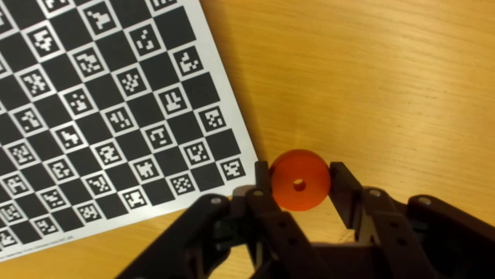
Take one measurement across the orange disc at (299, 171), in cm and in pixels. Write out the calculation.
Real size ≈ 3.7 cm
Edge pixels: (297, 149), (303, 210)
Apparent size = √((303 − 297)² + (210 − 149)²) = 61 px
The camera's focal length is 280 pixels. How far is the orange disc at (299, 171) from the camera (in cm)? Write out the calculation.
Distance = focal length × real size / apparent size = 280 × 3.7 / 61 = 17.0 cm
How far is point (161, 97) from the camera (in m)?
0.187
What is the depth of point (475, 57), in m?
0.183
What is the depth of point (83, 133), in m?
0.198
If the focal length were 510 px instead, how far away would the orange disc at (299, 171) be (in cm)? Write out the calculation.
Distance = focal length × real size / apparent size = 510 × 3.7 / 61 = 30.9 cm
